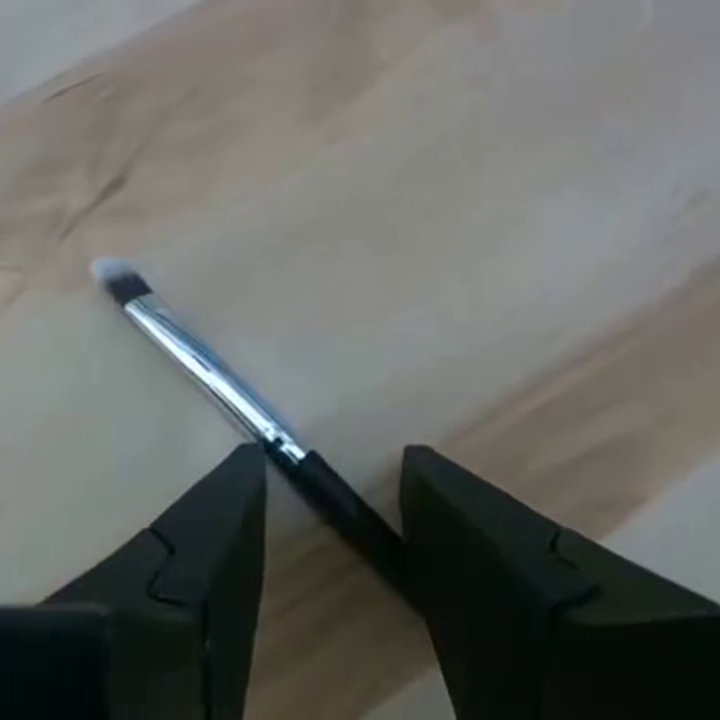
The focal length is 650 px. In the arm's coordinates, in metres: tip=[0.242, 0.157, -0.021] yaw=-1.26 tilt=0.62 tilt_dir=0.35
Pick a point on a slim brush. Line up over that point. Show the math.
Slim brush: at (215, 381)
Going straight down, the gripper lands at: (338, 479)
Error right in the picture ≈ -0.020 m
Error up in the picture ≈ 0.014 m
Picture right, in the arm's axes = (cos(yaw), sin(yaw)) = (cos(-1.26), sin(-1.26)) = (0.306, -0.952)
Picture up, in the arm's axes = (-sin(yaw), cos(yaw)) = (0.952, 0.306)
Move = error right × picture right + error up × picture up = -0.020 × (0.306, -0.952) + 0.014 × (0.952, 0.306) = (0.007, 0.023) m
Goal = tip + move = (0.242, 0.157) + (0.007, 0.023) = (0.249, 0.180) m
Length of the move = √(0.007² + 0.023²) = 0.024 m
Lined up to begin with (within 0.02 m)? 0.024 ≥ 0.02, so no
